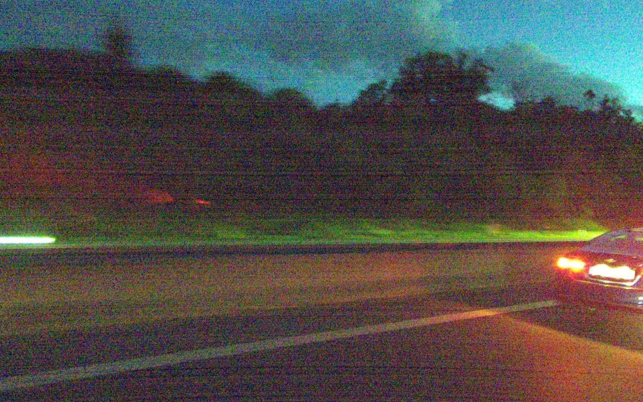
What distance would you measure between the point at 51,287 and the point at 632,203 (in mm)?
81822

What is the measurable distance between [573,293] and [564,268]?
24 centimetres

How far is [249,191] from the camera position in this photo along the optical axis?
3105 cm

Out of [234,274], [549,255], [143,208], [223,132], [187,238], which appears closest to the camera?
[549,255]

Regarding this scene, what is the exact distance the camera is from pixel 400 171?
37.0 metres

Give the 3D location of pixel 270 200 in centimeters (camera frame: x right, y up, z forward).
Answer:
(-391, 4, 3167)

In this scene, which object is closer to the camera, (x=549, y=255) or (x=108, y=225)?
(x=549, y=255)

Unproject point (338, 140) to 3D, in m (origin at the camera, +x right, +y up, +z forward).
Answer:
(2.02, 6.76, 48.64)

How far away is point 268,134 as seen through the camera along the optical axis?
43814 millimetres

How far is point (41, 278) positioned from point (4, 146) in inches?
1148

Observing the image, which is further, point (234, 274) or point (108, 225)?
point (108, 225)

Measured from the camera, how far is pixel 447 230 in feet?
125

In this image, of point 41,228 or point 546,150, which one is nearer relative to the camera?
point 41,228

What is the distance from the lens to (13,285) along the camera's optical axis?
16.4 ft

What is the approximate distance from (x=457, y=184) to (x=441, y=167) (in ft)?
31.7

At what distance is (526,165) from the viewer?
6850cm

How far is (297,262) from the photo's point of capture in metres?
6.99

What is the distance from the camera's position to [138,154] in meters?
32.2

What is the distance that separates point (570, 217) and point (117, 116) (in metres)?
54.3

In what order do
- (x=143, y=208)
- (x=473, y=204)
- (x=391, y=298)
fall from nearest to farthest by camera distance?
(x=391, y=298) → (x=143, y=208) → (x=473, y=204)

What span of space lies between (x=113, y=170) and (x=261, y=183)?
1081 cm

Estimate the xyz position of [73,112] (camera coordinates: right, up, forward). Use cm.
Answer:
(-2032, 694, 3447)

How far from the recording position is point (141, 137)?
114ft
